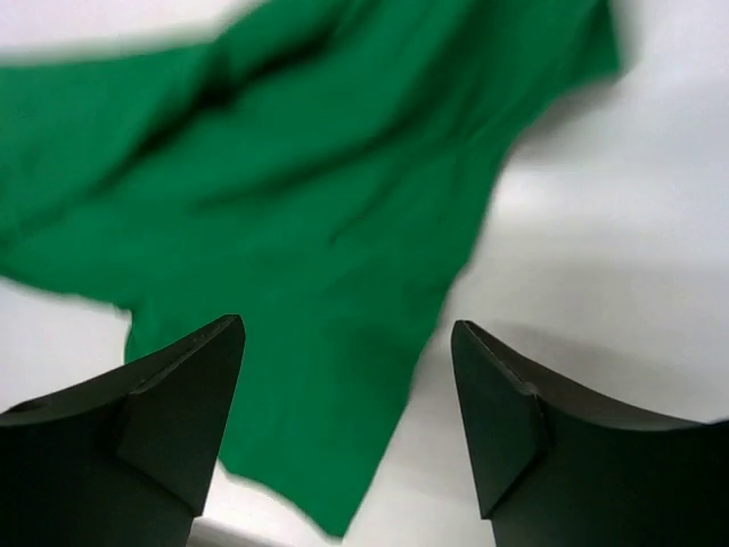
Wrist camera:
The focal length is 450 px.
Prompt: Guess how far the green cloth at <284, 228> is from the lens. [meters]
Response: 0.223

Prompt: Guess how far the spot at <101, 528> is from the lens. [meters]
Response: 0.075

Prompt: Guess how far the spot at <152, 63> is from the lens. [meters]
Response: 0.229

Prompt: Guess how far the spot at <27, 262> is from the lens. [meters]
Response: 0.303

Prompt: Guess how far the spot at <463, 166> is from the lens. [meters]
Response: 0.184

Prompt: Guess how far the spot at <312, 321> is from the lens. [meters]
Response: 0.229

